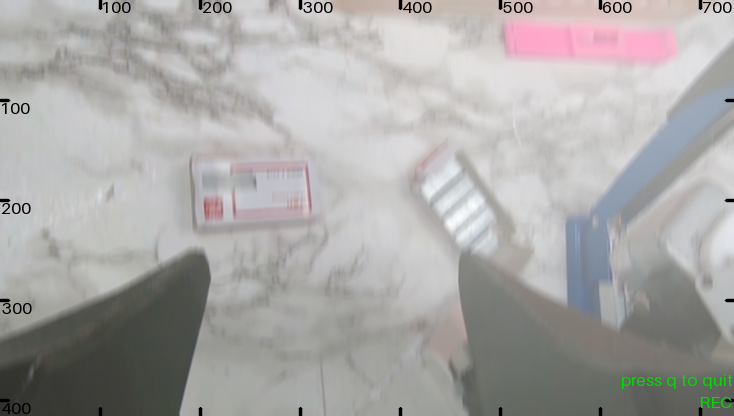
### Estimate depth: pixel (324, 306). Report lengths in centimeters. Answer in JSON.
{"estimate_cm": 28.6}

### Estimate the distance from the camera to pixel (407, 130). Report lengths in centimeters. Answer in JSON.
{"estimate_cm": 31.9}

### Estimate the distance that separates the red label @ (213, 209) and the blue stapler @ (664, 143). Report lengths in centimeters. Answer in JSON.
{"estimate_cm": 26.3}

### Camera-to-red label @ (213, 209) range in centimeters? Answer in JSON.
{"estimate_cm": 25.5}

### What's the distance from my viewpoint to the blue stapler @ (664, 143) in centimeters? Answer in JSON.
{"estimate_cm": 29.3}

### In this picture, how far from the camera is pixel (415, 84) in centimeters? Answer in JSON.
{"estimate_cm": 32.5}

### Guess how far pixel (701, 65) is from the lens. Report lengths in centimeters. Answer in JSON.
{"estimate_cm": 43.1}

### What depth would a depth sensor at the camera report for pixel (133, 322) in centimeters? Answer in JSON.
{"estimate_cm": 9.6}

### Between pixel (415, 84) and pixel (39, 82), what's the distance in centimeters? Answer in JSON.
{"estimate_cm": 21.7}

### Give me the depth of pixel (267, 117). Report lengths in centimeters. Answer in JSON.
{"estimate_cm": 28.7}

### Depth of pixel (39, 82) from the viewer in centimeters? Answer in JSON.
{"estimate_cm": 24.6}

